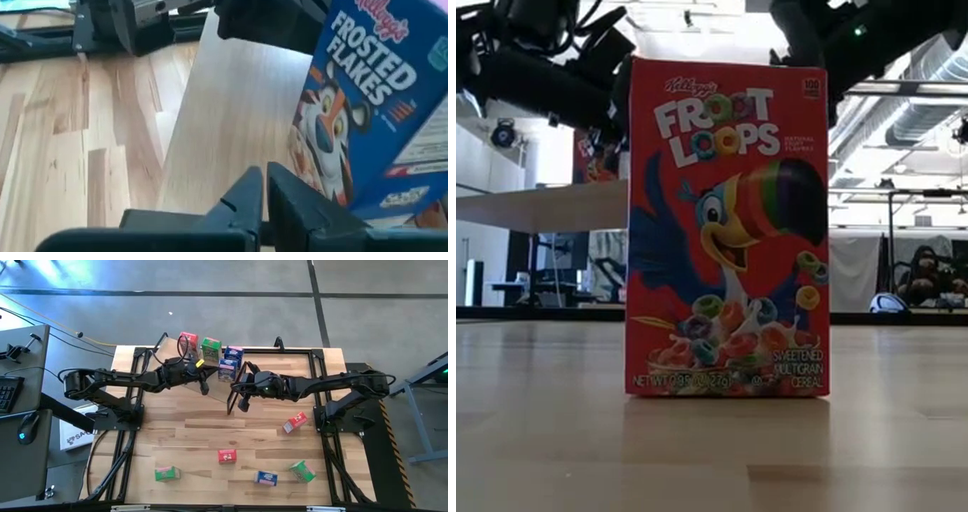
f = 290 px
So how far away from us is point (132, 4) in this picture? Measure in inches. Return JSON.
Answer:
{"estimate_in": 5.3}
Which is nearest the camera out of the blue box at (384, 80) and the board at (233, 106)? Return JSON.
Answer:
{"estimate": "blue box"}
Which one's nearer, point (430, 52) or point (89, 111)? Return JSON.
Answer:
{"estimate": "point (430, 52)"}
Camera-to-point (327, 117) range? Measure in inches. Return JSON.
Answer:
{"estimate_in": 5.1}
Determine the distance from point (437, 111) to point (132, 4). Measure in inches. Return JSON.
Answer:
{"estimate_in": 5.1}
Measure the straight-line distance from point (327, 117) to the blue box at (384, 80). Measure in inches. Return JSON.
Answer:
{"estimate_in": 1.6}
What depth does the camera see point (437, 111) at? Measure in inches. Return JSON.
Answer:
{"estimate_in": 3.0}
